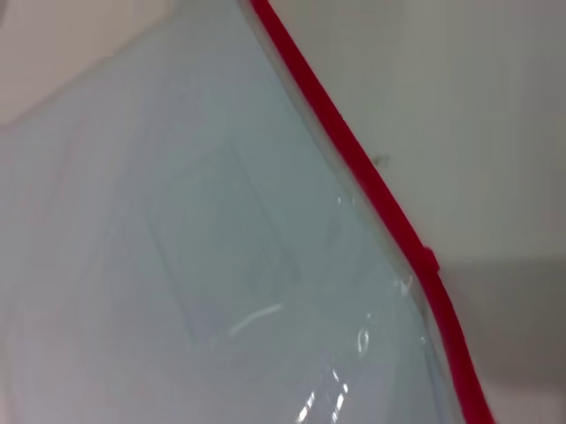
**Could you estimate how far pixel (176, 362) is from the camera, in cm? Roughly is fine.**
28 centimetres or so.

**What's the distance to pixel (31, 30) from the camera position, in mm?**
Roughly 409 millimetres.

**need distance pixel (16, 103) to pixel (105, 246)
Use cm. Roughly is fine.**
About 15 centimetres.

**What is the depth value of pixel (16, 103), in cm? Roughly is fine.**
39 centimetres or so.

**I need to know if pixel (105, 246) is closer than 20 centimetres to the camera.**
no

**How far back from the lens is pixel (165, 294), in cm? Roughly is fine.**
Roughly 29 centimetres.

